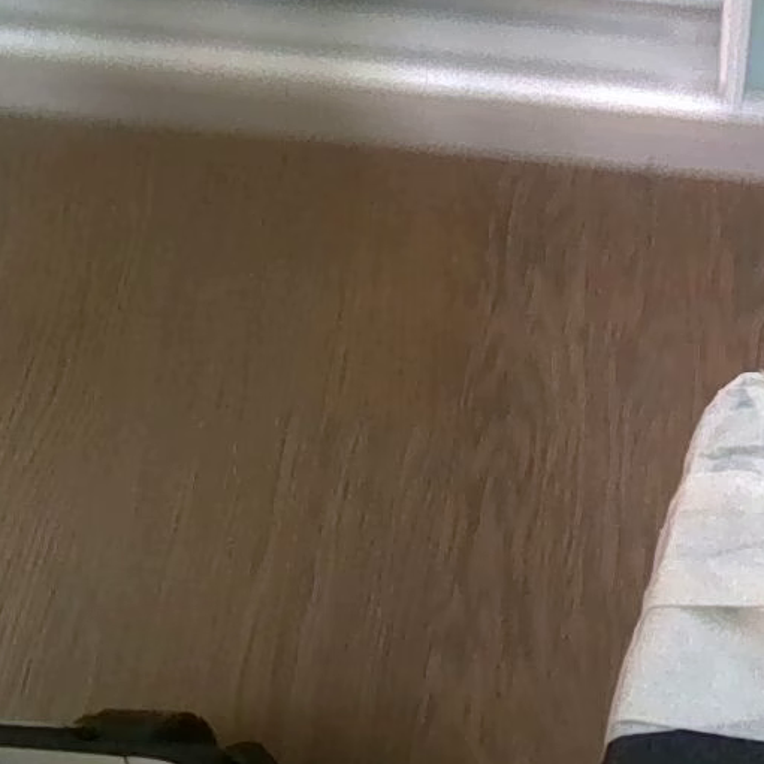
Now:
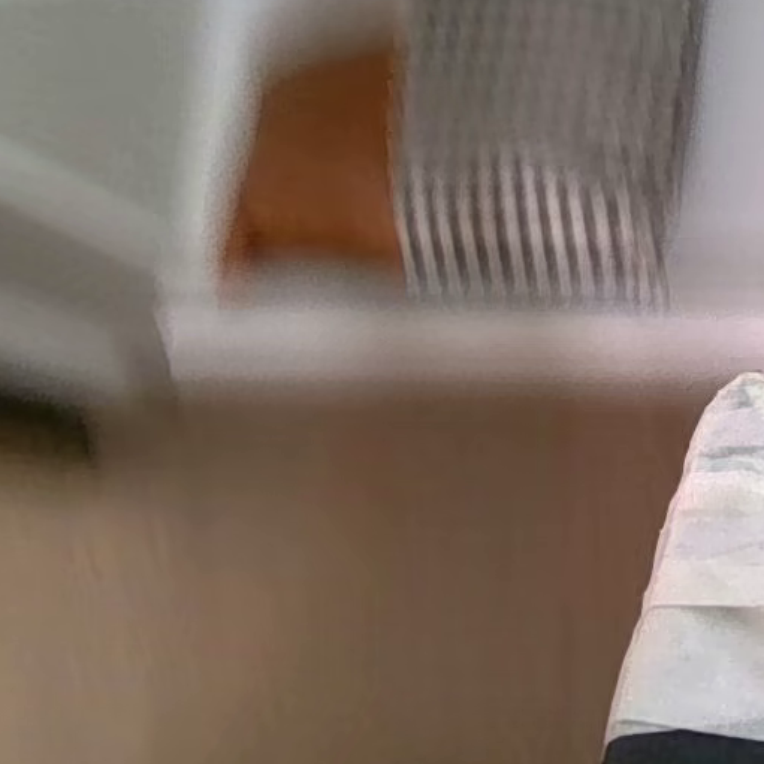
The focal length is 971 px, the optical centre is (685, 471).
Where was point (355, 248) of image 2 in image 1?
out of view
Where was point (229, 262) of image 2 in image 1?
out of view
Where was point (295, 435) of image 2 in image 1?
out of view
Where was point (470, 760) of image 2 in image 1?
[168, 600]
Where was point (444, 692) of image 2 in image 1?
[144, 511]
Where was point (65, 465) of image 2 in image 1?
out of view
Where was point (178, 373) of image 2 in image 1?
out of view
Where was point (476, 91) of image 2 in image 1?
out of view
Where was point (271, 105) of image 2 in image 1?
out of view
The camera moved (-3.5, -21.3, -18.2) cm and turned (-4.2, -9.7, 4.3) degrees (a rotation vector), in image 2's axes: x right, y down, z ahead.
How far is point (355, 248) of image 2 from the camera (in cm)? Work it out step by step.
Match in image 1: out of view, so can't triangulate
Depth ≈ 81.5 cm
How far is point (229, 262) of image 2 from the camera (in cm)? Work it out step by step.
Match in image 1: out of view, so can't triangulate
Depth ≈ 82.4 cm
